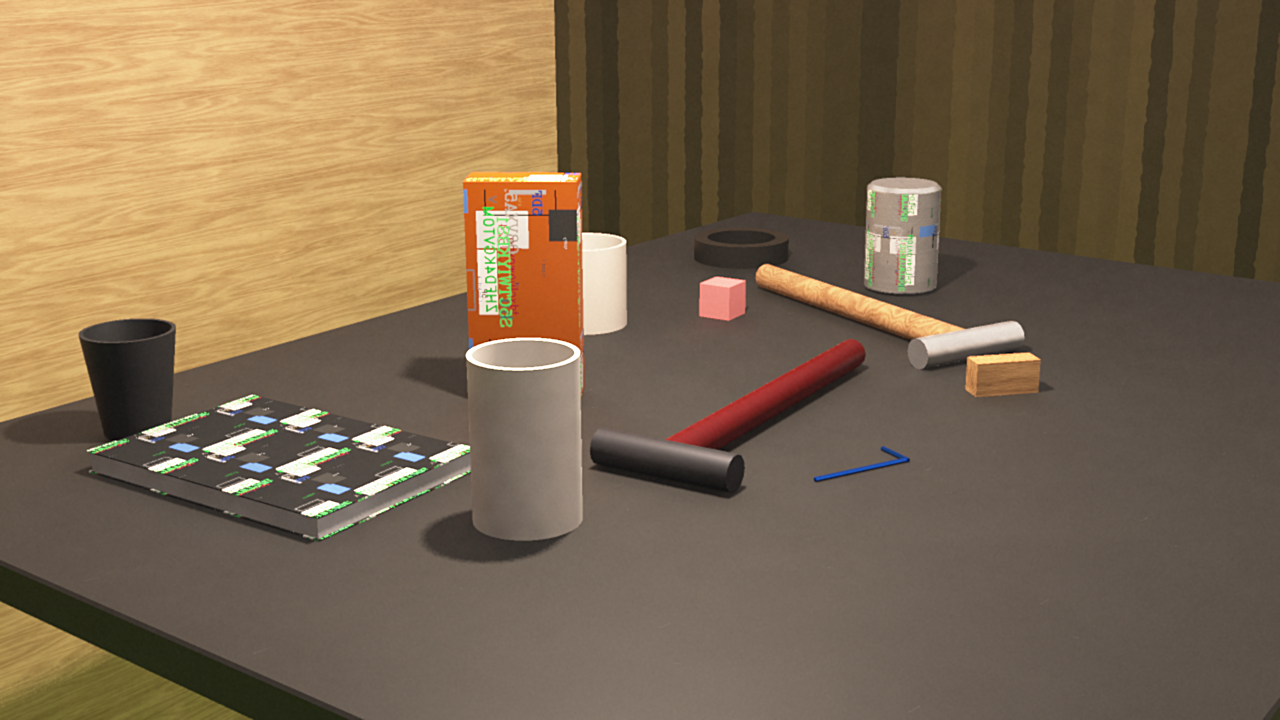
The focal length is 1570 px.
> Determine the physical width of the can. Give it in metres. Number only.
0.072
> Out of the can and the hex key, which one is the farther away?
can
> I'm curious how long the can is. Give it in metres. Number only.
0.117
